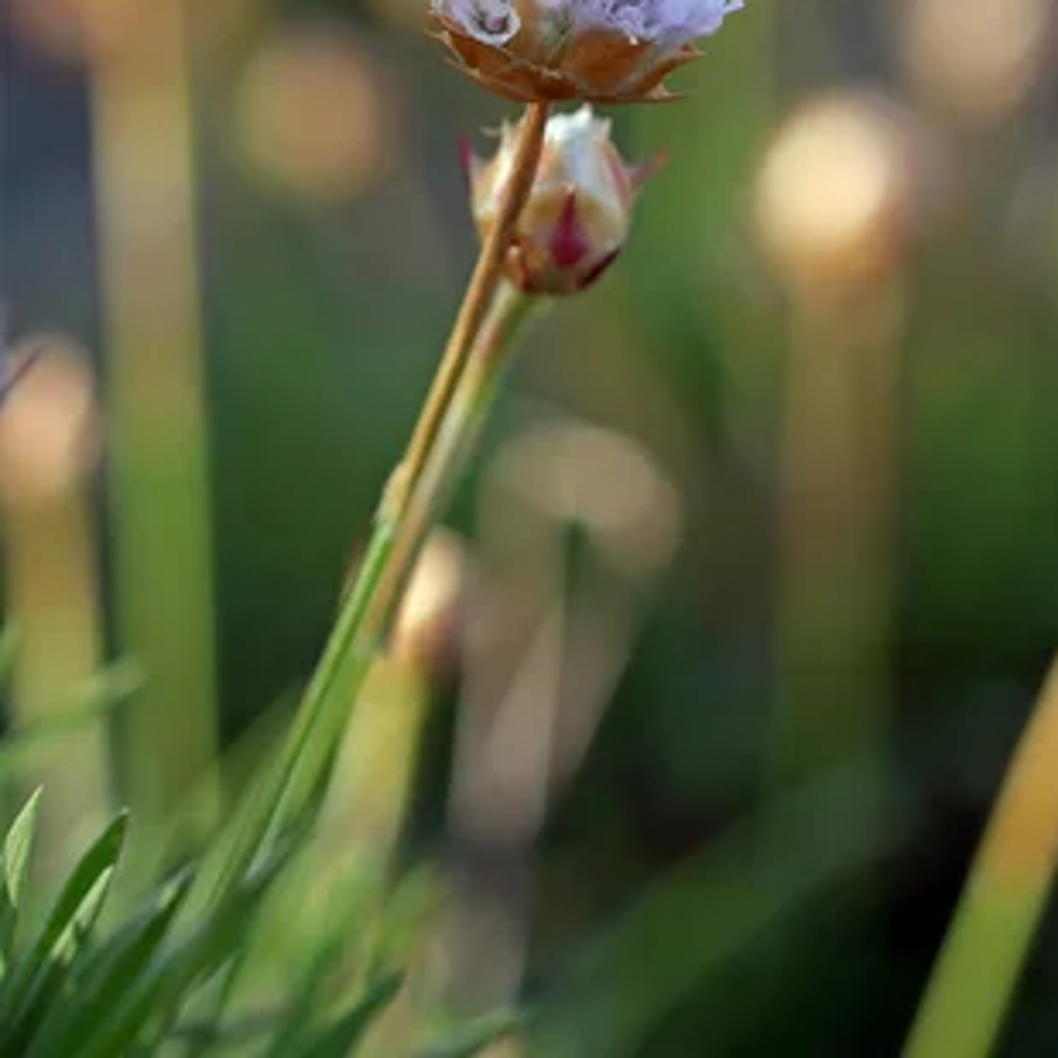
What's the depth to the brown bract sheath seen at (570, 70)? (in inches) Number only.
8.5
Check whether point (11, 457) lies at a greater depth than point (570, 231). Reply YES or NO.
YES
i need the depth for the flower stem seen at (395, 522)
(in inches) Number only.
8.6
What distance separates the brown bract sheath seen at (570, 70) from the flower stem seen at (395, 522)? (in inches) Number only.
1.0
